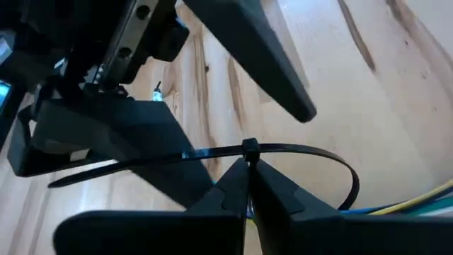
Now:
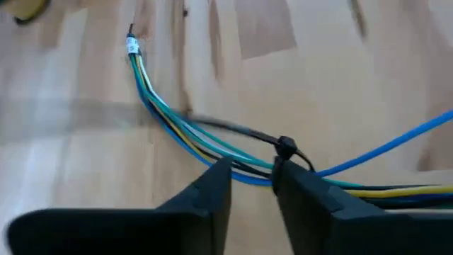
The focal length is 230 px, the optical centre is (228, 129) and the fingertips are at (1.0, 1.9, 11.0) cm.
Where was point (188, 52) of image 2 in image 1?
[212, 101]
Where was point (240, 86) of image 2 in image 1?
[262, 128]
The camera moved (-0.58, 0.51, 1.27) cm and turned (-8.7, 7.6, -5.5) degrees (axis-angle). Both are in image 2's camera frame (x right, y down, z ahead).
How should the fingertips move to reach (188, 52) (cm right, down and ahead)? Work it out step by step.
In image 1: (212, 101)
Lens distortion: small
With the camera's turn undone = (212, 101) rotated by (8.7, -7.6, 5.5) degrees = (185, 61)
Shift in y = 61 - 52 = 9 px, too small to triangulate
Depth ≈ 21.0 cm
Right of the camera = (x - centre x) × depth / focal length = (188 - 228) × 21.0 / 230 = -3.7 cm
Down from the camera = (y - centre y) × depth / focal length = (52 - 129) × 21.0 / 230 = -7.0 cm
Offset = (right, down, depth) - fingertips = (-3.7, -7.0, 21.0) - (1.0, 1.9, 11.0) = (-4.7, -8.9, 10.0) cm
Is that point where the fingertips would close? no
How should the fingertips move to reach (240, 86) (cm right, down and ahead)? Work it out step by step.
In image 1: (262, 128)
Lens distortion: small
With the camera's turn undone = (262, 128) rotated by (8.7, -7.6, 5.5) degrees = (233, 95)
Shift in y = 95 - 86 = 9 px, too small to triangulate
Depth ≈ 18.2 cm
Right of the camera = (x - centre x) × depth / focal length = (240 - 228) × 18.2 / 230 = 0.9 cm
Down from the camera = (y - centre y) × depth / focal length = (86 - 129) × 18.2 / 230 = -3.4 cm
Offset = (right, down, depth) - fingertips = (0.9, -3.4, 18.2) - (1.0, 1.9, 11.0) = (-0.1, -5.3, 7.2) cm
Is that point where the fingertips would close? no
